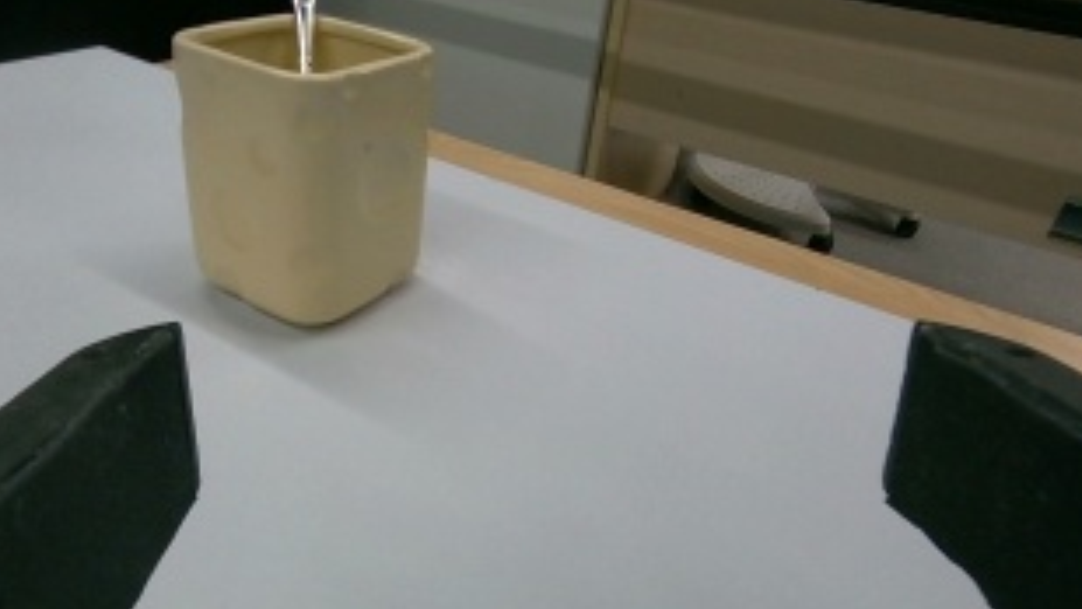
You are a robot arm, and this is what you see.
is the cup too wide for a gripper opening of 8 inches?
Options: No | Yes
No
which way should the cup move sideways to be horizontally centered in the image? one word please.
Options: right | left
right
